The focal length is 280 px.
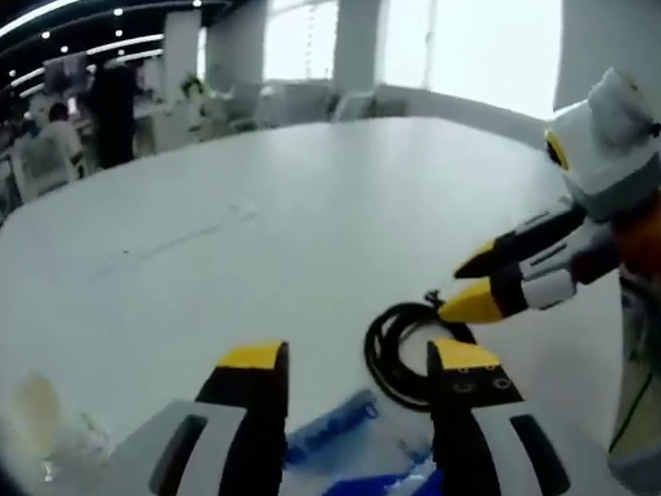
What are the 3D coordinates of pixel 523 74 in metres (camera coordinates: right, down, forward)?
(1.432, -1.282, 1.386)

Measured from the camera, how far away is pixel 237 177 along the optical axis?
0.581m

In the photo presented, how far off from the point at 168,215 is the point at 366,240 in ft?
1.142

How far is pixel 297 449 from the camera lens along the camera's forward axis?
149mm

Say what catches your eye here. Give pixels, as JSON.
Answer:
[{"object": "packet", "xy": [357, 473]}, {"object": "crumpled clear wrapper", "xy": [39, 422]}, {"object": "cable", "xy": [411, 340]}]

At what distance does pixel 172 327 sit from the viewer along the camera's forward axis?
24.6 centimetres

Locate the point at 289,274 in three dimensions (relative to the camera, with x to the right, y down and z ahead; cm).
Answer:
(-4.9, 3.1, 32.7)

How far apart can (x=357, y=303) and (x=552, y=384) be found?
0.229 m

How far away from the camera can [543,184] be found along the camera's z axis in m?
0.667

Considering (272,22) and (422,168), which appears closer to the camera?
(422,168)

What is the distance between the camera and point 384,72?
234.1 centimetres

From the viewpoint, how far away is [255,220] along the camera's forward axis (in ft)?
1.400

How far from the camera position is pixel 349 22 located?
7.481ft

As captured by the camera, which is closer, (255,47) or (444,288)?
(444,288)

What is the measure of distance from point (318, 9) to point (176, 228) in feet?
11.903

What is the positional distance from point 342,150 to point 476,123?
5.689ft

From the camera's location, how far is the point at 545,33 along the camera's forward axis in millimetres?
1059

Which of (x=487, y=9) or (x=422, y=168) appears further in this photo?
(x=487, y=9)
